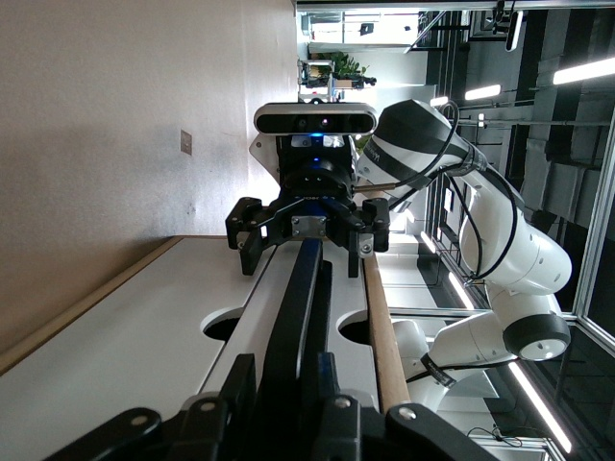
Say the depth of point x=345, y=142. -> It's about 0.303 m away.
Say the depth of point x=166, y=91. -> It's about 0.372 m away.
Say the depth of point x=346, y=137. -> It's about 0.301 m away.
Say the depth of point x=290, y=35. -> It's about 1.241 m away.
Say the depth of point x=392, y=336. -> It's about 0.208 m away.
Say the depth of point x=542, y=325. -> It's about 0.541 m away.
